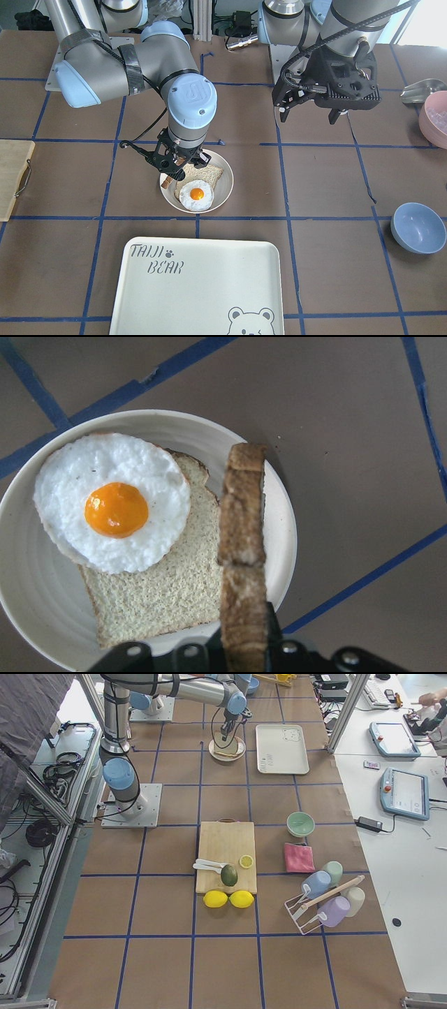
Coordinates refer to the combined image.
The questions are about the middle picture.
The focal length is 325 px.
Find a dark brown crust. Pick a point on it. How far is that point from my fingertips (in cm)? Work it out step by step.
Where the fingertips would meet: pixel (249, 621), depth ≈ 16.0 cm
Dark brown crust: pixel (242, 540), depth ≈ 10.9 cm
Ahead = object depth - fingertip depth = 10.9 - 16.0 = -5.1 cm
Right of the fingertips ≈ -0.6 cm
Down from the fingertips ≈ -4.6 cm
Distance = √(ahead² + right² + down²) = √((-5.1)² + (-0.6)² + (-4.6)²) = 6.9 cm
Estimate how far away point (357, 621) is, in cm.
30.8
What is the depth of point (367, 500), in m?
0.27
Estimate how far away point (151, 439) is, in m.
0.20
